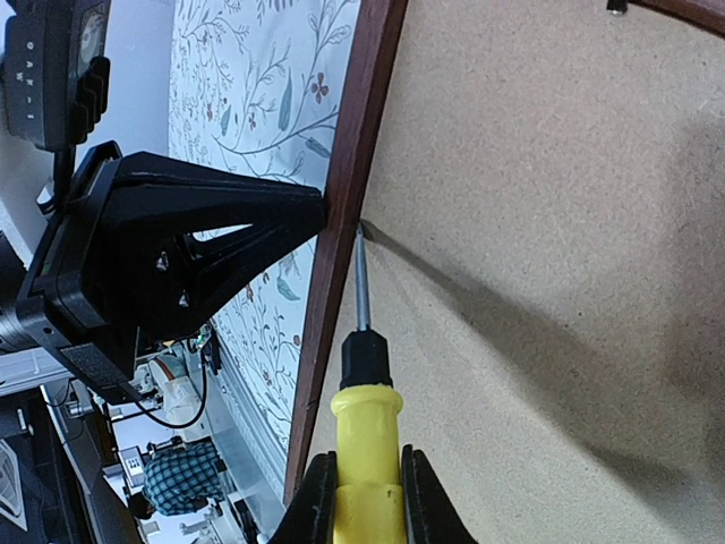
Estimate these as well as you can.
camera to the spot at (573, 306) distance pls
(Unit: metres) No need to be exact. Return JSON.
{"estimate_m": 0.08}
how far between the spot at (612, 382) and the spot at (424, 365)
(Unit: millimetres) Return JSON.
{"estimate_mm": 68}
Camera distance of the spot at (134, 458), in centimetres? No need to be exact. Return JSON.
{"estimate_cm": 295}
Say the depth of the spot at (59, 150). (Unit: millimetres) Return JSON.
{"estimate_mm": 85}
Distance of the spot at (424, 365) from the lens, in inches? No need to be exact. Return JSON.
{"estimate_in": 5}
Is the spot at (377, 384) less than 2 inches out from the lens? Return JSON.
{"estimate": false}
